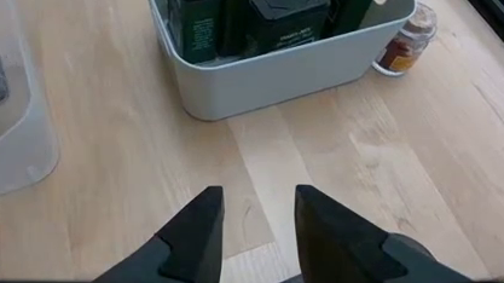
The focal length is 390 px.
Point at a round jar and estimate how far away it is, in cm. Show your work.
Position in the image: (405, 40)
Edge pixels: (386, 74), (433, 10)
Size in pixels = √((433 - 386)² + (74 - 10)²) = 79 px
Real size ≈ 6.5 cm
Depth = focal length · real size / size in pixels = 390 · 6.5 / 79 = 32.1 cm
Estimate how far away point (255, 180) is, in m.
0.308
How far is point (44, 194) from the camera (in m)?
0.294
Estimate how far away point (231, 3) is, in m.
0.299
